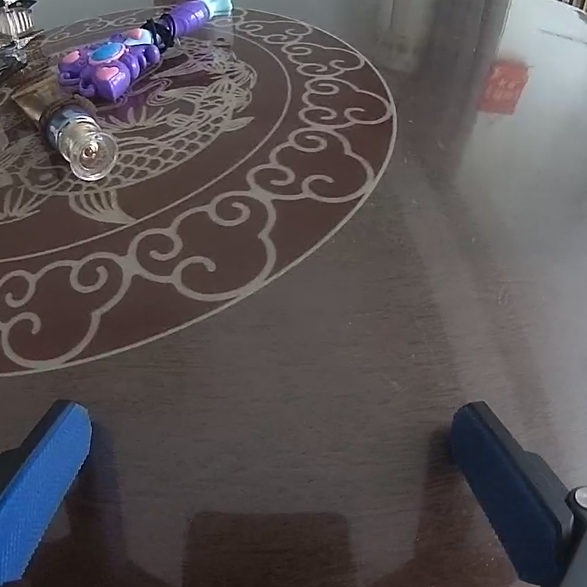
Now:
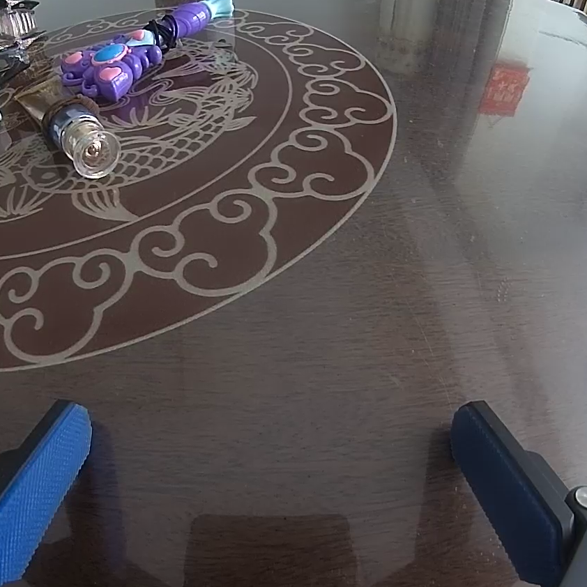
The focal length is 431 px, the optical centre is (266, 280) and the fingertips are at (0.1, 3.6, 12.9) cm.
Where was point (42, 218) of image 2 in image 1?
[39, 220]
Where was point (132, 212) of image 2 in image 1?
[130, 214]
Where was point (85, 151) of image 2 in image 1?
[82, 153]
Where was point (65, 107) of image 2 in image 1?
[63, 107]
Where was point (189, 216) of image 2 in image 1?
[187, 218]
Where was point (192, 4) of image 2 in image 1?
[190, 3]
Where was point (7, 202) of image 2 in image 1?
[4, 204]
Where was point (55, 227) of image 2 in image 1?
[52, 230]
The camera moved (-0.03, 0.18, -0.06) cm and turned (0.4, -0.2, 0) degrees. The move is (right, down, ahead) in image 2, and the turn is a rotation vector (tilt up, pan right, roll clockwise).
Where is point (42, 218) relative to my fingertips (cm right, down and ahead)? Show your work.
Same point in image 1: (39, 220)
Lens distortion: too large to triangulate
Depth by eye: about 16.6 cm
Right of the camera: about -9.7 cm
Down from the camera: about -2.7 cm
From the fingertips = (right, down, depth) - fingertips = (-9.7, -2.7, 16.6) - (0.1, 3.6, 12.9) = (-9.8, -6.3, 3.7) cm
Between the fingers? no
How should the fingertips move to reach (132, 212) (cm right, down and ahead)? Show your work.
Same point in image 1: (130, 214)
Lens distortion: small
Corrected for the turn = (130, 214) rotated by (-0.4, 0.2, 0) degrees = (132, 217)
Parallax in y = 217 - 212 = 5 px, too small to triangulate
Depth by eye: about 16.6 cm
Right of the camera: about -5.4 cm
Down from the camera: about -2.8 cm
From the fingertips = (right, down, depth) - fingertips = (-5.4, -2.8, 16.6) - (0.1, 3.6, 12.9) = (-5.5, -6.4, 3.7) cm
Between the fingers? no
